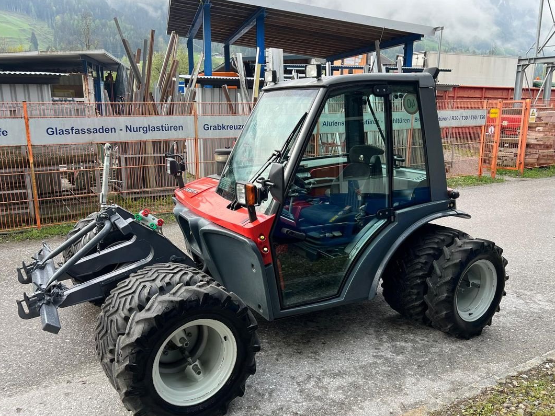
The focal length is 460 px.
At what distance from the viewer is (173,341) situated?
2.91m

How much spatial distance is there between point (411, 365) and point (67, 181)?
6.64m

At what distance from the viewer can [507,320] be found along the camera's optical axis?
4.26 m

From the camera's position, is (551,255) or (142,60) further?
(142,60)

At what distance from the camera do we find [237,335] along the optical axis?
9.30 feet

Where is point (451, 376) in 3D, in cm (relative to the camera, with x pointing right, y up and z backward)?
(128, -123, -335)

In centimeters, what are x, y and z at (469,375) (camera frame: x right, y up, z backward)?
(141, -123, -336)

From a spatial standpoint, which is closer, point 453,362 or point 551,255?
point 453,362

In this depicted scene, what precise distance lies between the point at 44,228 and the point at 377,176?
19.0ft

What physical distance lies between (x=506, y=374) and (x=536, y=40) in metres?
17.8

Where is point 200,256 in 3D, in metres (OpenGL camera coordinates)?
(-0.63, -0.40, -3.70)

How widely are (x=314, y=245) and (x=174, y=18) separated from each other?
13.1 m

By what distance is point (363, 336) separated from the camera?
12.9 feet

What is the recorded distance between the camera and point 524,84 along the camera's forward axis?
3713 cm

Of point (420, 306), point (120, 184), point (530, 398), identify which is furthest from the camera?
point (120, 184)

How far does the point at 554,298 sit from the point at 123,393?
432cm

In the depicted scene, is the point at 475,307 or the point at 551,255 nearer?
the point at 475,307

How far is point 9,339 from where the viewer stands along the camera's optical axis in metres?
3.88

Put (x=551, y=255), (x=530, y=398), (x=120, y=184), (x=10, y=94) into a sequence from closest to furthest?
(x=530, y=398)
(x=551, y=255)
(x=120, y=184)
(x=10, y=94)

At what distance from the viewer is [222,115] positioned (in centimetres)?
866

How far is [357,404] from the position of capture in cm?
303

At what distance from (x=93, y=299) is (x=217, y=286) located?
0.98 meters

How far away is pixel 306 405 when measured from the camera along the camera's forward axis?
9.89ft
